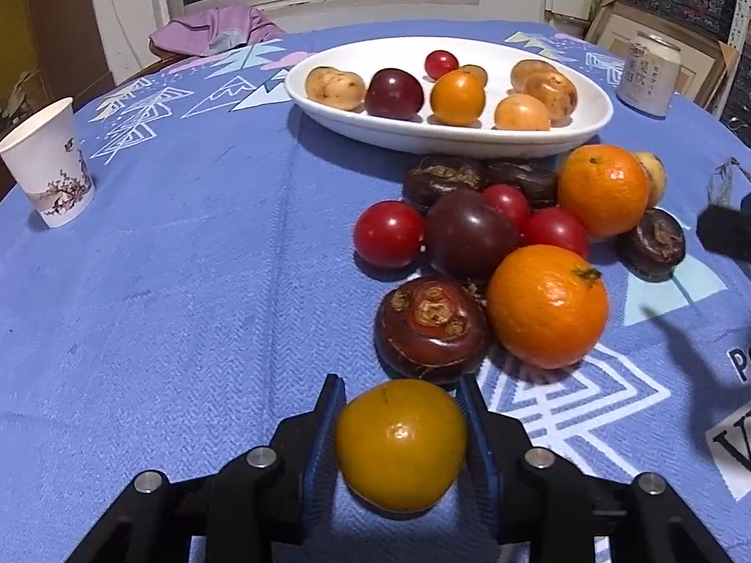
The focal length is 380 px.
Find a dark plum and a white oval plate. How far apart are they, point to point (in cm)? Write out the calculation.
Dark plum: at (470, 236), depth ≈ 14.2 cm
White oval plate: at (342, 121), depth ≈ 19.7 cm
Difference in the image plane ≈ 9.4 cm
Depth difference = 19.7 − 14.2 = 5.5 cm
Straight-line distance = √(difference in the image plane² + depth difference²) = √(9.4² + 5.5²) = 10.9 cm
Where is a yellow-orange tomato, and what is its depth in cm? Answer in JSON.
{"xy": [400, 444], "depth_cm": 8.8}
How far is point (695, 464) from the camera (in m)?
0.10
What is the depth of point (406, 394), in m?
0.10
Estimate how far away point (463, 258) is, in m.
0.14
